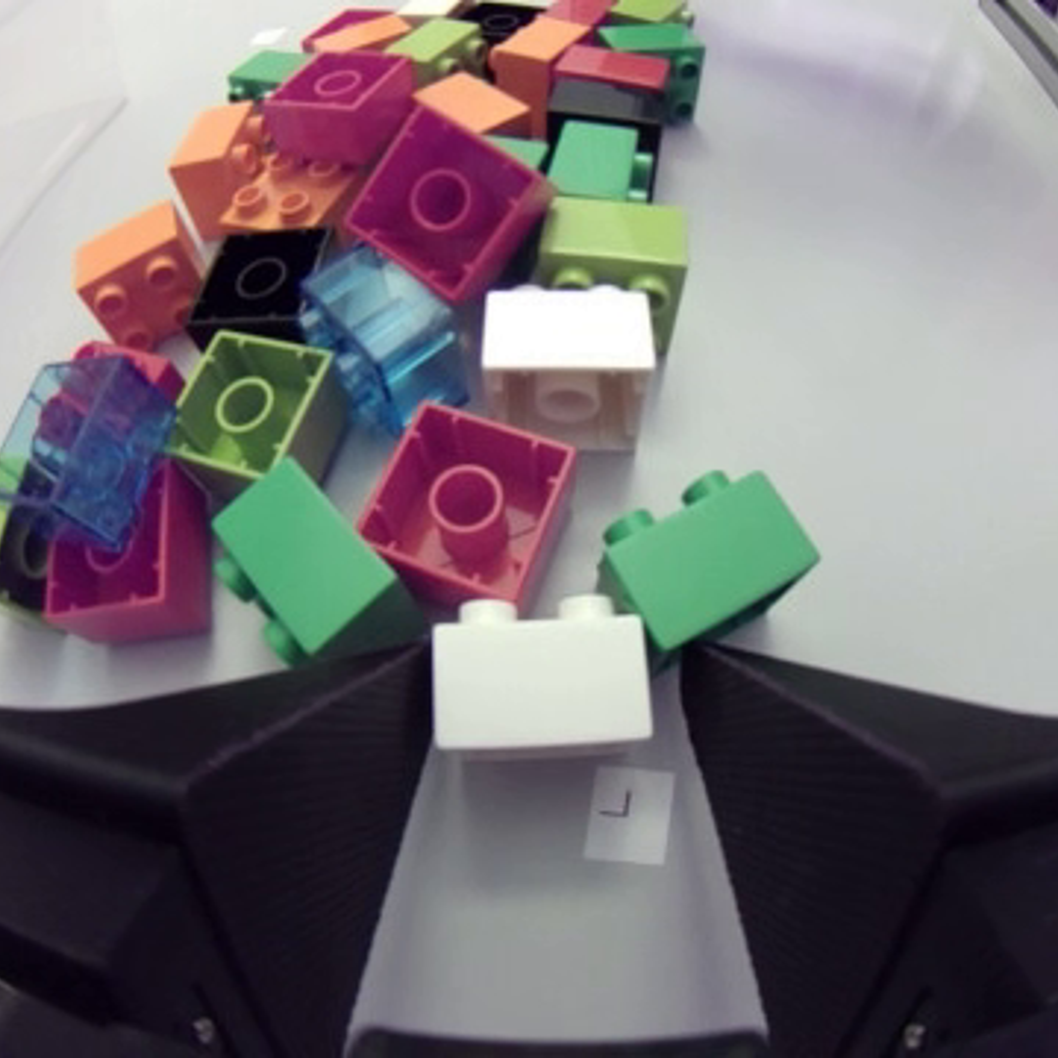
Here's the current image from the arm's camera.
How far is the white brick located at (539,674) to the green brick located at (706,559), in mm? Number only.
32
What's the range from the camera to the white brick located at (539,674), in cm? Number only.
9.5
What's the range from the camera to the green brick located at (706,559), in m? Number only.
0.103
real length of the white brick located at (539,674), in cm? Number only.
3.2
